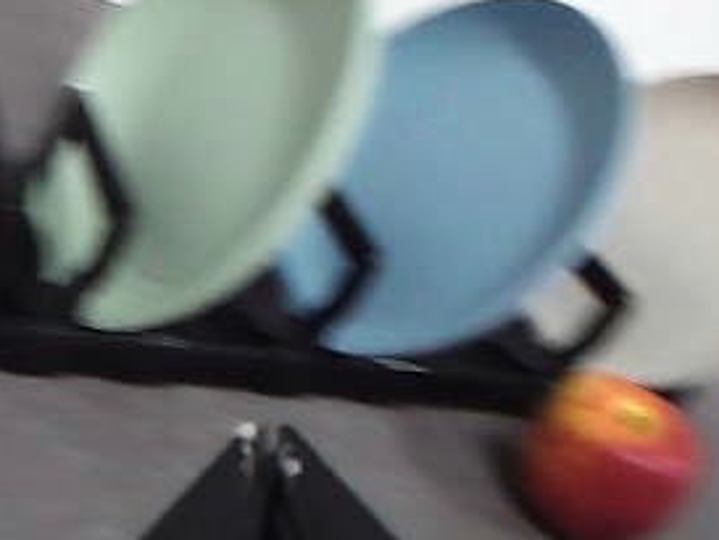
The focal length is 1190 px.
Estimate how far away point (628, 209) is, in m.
0.672
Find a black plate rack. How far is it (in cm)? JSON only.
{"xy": [3, 317], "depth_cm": 47.1}
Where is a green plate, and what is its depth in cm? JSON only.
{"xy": [227, 85], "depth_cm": 52.1}
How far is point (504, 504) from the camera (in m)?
0.531
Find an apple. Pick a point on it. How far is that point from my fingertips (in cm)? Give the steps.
Where the fingertips would meet: at (266, 467), depth ≈ 13.3 cm
Apple: at (607, 459), depth ≈ 49.7 cm
Ahead = object depth - fingertip depth = 49.7 - 13.3 = 36.4 cm
Right of the fingertips ≈ 14.1 cm
Down from the fingertips ≈ 7.0 cm
Distance = sqrt(ahead^2 + right^2 + down^2) = sqrt(36.4^2 + 14.1^2 + 7.0^2) = 39.7 cm
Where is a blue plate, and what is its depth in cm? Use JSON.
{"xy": [485, 164], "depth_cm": 56.5}
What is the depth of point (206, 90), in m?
0.530
